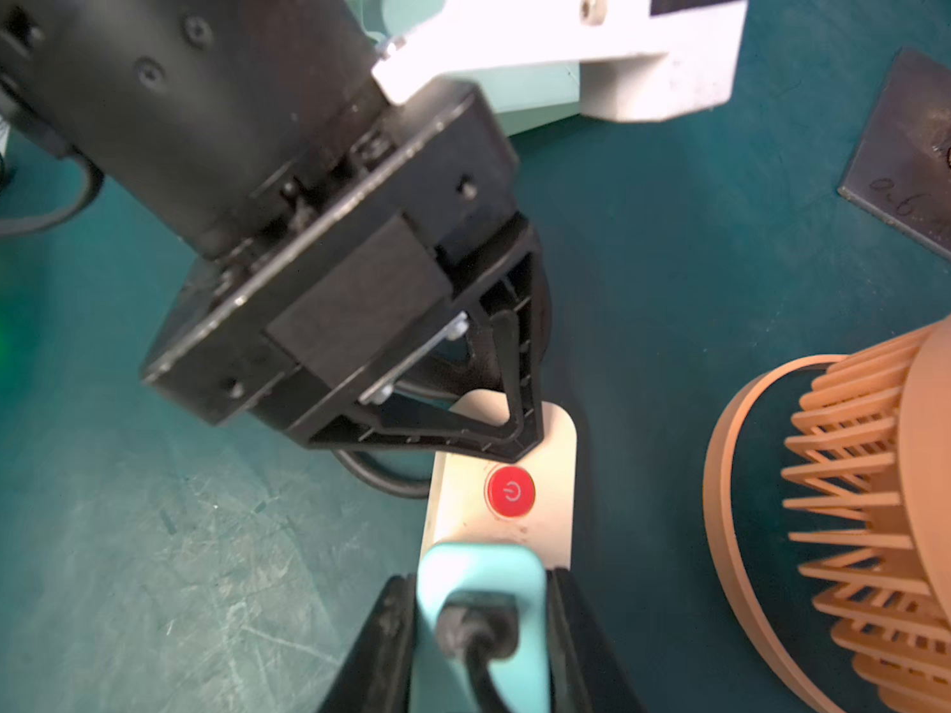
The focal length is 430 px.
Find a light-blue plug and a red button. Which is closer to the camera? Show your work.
Light-blue plug: at (524, 662), depth ≈ 7.2 cm
Red button: at (511, 492), depth ≈ 14.4 cm
Depths: 7.2 < 14.4
Closer to the camera: light-blue plug
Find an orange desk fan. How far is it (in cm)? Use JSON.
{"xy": [911, 530], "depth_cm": 11.7}
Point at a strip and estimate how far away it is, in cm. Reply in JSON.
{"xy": [553, 504], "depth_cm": 14.4}
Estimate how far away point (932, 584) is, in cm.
11.4
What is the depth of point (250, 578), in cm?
16.1
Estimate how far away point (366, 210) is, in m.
0.07
